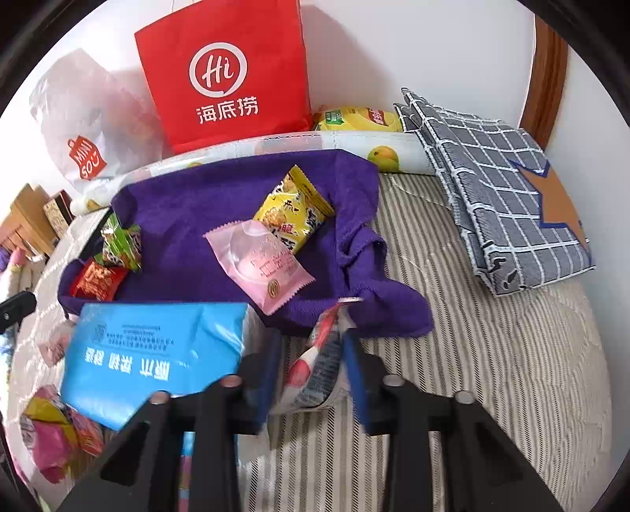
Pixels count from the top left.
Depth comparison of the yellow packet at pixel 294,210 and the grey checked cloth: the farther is the grey checked cloth.
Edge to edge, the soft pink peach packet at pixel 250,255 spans 4 cm.
